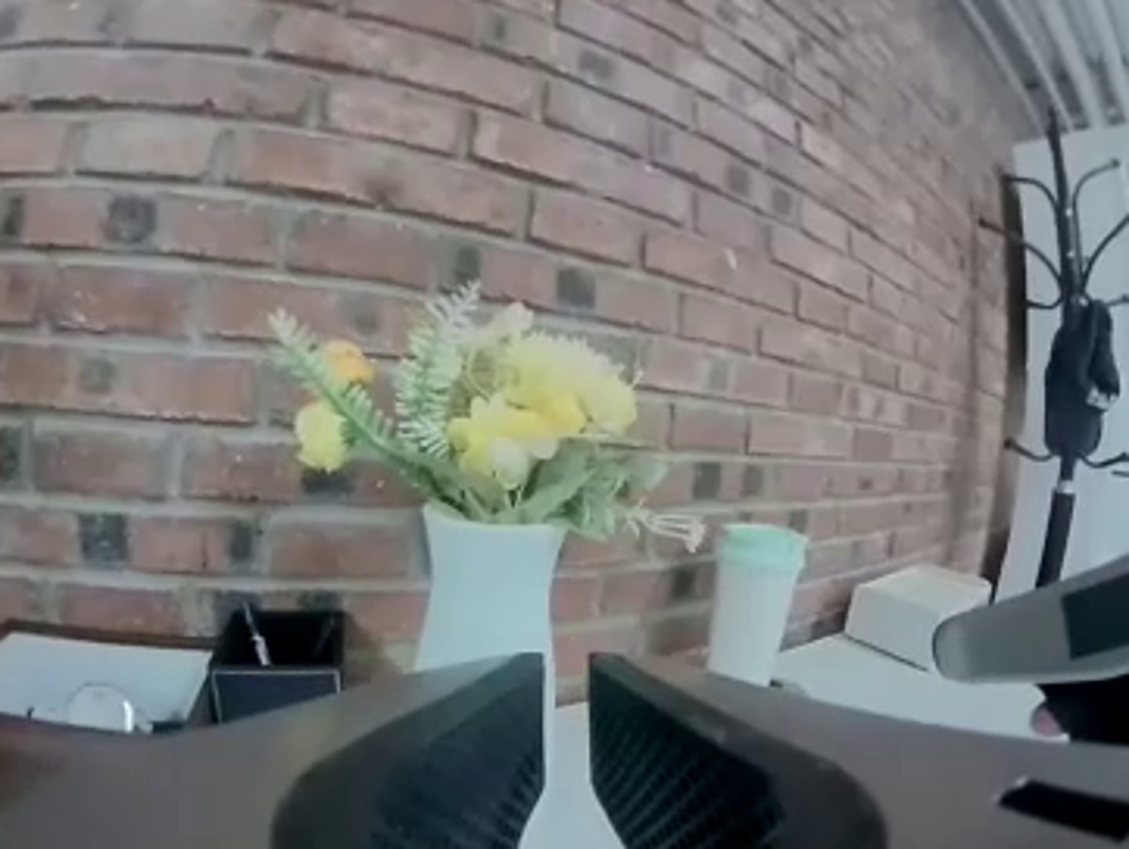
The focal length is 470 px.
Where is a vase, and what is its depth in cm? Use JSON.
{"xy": [488, 572], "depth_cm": 22.5}
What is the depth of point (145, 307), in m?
0.27
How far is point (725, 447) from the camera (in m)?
0.51
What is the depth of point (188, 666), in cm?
28.1
